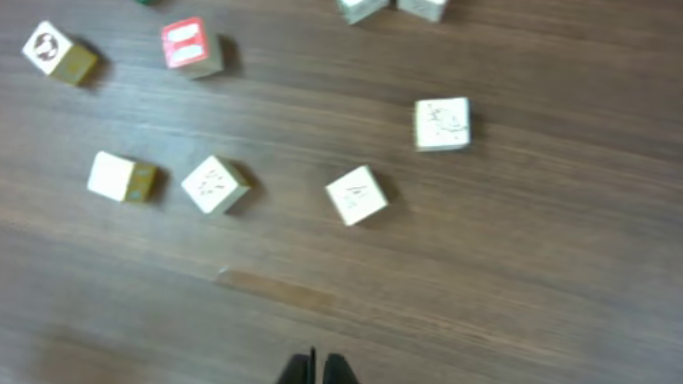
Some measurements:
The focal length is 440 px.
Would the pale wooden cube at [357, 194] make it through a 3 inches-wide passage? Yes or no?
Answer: yes
